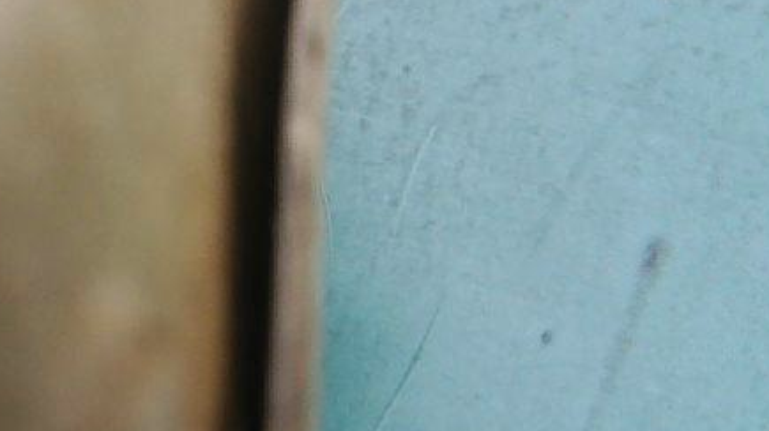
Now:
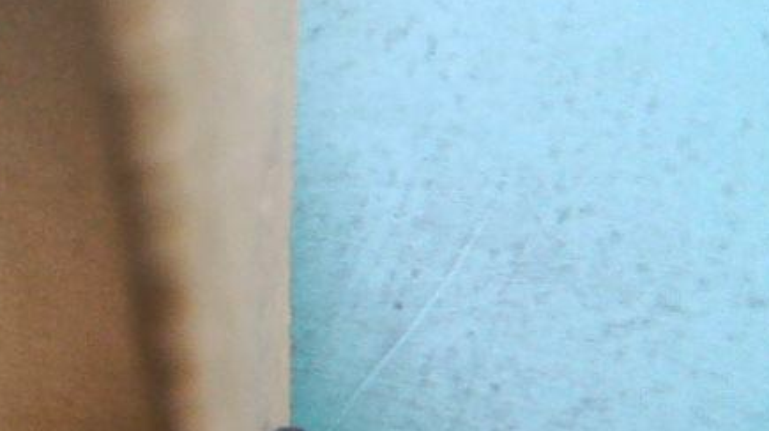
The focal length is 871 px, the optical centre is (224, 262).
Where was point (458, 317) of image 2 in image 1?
[378, 7]
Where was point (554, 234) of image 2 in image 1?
out of view
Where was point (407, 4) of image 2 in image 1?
out of view
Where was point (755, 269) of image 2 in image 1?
out of view
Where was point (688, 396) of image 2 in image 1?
[573, 71]
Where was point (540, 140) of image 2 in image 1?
out of view
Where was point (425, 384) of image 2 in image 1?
[347, 68]
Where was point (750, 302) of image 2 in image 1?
out of view
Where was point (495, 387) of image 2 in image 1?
[408, 69]
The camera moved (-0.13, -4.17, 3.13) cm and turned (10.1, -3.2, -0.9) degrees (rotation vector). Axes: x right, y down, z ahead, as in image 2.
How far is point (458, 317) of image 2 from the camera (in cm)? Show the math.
Match in image 1: (378, 7)
Lens distortion: small
Corrected for the turn = (378, 7) rotated by (-10.1, 3.2, 0.9) degrees = (425, 168)
Parallax in y = 168 − 317 = -149 px
Pixels from centre = 168 − 262 = -94 px
Depth = (focal length × move down − pixels from centre × move ahead) ÷ parallax = (871 × (-4.17) − (-94) × 3.13) ÷ (-149) = (-3632.07 − (-294.22)) ÷ (-149) = -3337.85 ÷ (-149) = 22.4 cm
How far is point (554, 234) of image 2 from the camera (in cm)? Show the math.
Match in image 1: out of view, so can't triangulate
Depth ≈ 22.7 cm
